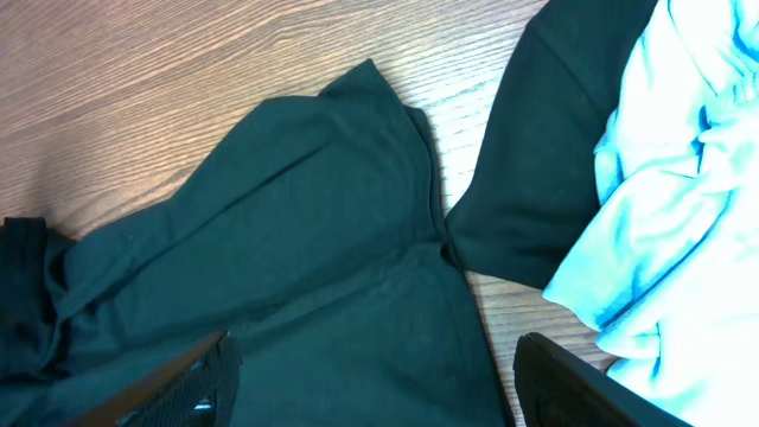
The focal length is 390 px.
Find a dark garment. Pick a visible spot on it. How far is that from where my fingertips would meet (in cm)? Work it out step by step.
Where the fingertips would meet: at (375, 353), depth ≈ 9.5 cm
Dark garment: at (517, 220), depth ≈ 26.1 cm
Ahead = object depth − fingertip depth = 26.1 − 9.5 = 16.6 cm
Right of the fingertips ≈ 9.6 cm
Down from the fingertips ≈ -2.9 cm
Total distance = √(ahead² + right² + down²) = √(16.6² + 9.6² + (-2.9)²) = 19.4 cm
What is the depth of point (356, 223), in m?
0.30
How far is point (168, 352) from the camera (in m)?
0.35
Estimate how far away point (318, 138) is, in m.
0.31
